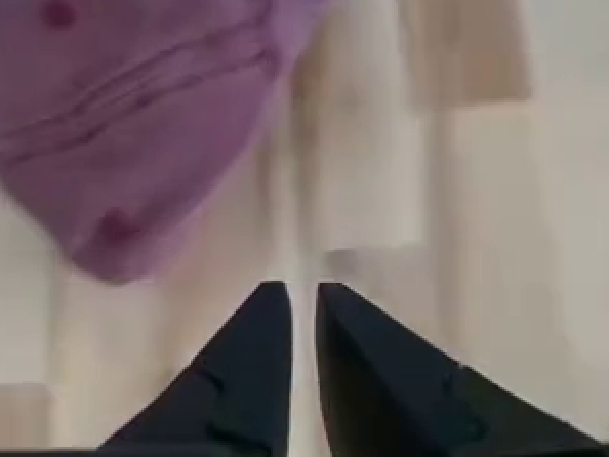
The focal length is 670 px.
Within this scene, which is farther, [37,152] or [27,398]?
[27,398]

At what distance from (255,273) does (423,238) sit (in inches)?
2.34

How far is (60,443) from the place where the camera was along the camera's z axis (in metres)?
0.23

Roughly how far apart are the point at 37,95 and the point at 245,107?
2.40 inches

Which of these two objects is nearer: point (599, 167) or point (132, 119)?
point (132, 119)

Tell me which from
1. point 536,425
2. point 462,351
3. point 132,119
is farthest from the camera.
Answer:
point 462,351

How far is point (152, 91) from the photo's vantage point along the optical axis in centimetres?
18.7

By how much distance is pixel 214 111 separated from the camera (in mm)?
192

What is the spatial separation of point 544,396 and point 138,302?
139mm

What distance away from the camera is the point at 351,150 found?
242 millimetres

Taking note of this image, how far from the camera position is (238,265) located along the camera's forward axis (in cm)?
23.8

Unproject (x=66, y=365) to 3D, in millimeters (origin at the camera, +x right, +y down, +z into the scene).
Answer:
(-86, 50, 237)

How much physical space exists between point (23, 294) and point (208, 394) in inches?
7.86

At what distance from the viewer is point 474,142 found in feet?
0.78

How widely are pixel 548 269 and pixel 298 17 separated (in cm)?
11.6

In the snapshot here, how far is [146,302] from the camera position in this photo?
0.783 feet

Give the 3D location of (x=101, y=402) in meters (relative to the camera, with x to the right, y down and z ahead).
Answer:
(-0.072, 0.061, 0.233)

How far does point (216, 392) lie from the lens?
0.07 meters

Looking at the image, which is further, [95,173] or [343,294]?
[95,173]

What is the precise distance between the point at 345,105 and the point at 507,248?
7.6cm

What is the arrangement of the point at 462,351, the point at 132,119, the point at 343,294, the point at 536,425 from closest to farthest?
1. the point at 536,425
2. the point at 343,294
3. the point at 132,119
4. the point at 462,351

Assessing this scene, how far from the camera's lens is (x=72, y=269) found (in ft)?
0.80

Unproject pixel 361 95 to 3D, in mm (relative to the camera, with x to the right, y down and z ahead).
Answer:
(20, -49, 246)
